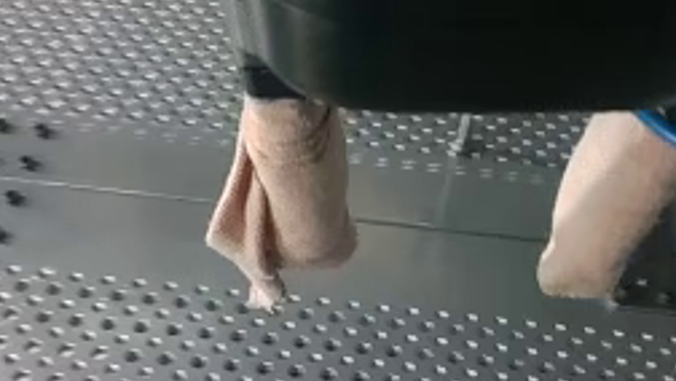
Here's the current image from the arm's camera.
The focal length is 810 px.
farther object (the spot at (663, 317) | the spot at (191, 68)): the spot at (191, 68)
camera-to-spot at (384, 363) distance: 51.8 centimetres
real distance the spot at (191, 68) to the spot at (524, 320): 32.6 centimetres
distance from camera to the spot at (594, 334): 53.5 centimetres
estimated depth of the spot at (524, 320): 54.0 centimetres
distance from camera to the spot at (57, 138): 61.3 centimetres
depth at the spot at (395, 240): 57.4 centimetres
